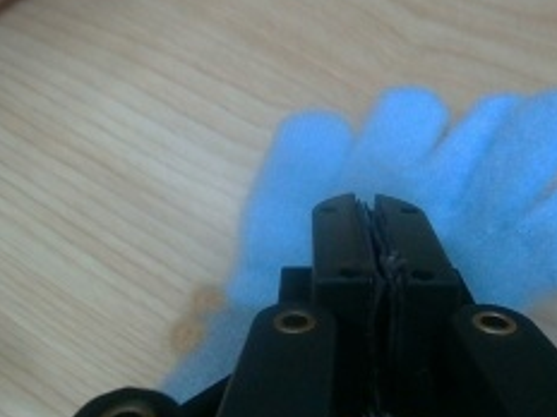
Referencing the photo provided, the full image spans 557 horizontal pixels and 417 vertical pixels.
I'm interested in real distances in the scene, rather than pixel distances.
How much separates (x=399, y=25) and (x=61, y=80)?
0.406 feet

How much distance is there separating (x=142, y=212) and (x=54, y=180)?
0.107 feet

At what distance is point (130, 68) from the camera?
19.1cm

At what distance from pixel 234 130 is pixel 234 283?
5.6 cm

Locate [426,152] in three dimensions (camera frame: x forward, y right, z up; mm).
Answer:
(122, 35, 13)

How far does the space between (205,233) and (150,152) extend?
1.44 inches

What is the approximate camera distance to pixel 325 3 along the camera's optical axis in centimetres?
20.2

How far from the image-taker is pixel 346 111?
0.564 feet

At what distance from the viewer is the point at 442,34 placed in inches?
7.38

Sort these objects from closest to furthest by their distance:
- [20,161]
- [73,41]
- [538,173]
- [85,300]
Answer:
[538,173] < [85,300] < [20,161] < [73,41]

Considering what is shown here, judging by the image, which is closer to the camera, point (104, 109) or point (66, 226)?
point (66, 226)

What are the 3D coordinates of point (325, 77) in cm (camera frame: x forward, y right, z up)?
(18.1, 1.6, 4.5)

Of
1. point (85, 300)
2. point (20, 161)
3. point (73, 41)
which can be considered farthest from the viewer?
point (73, 41)

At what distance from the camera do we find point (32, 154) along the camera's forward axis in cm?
17.3

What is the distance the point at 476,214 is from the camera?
13.3 cm

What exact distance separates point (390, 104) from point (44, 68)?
12.5 cm

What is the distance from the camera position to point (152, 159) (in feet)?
0.551

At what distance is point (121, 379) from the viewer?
0.132 meters

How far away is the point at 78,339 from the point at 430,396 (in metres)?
0.100

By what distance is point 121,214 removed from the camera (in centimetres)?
15.8

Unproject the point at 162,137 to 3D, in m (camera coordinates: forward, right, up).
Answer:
(0.172, -0.037, 0.023)

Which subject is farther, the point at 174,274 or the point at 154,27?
the point at 154,27
